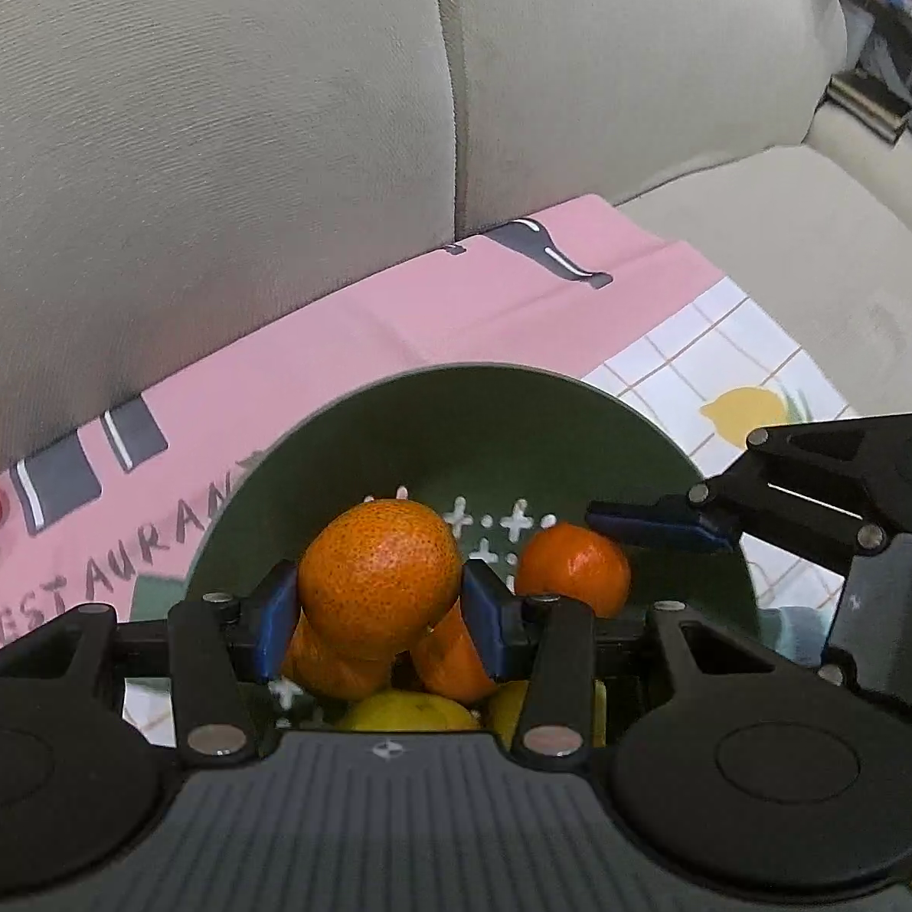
Q1. Relative position in the image: is the dimpled orange at column 381, row 574 right or left of the big grey sofa cushion at column 62, row 159?
A1. right

Q2. is a 7 centimetres opening between the fingers too small for the dimpled orange at column 381, row 574? Reply YES or NO.
A2. NO

Q3. can you tell me if the dimpled orange at column 381, row 574 is down or up from the big grey sofa cushion at column 62, row 159 in the picture?
A3. down

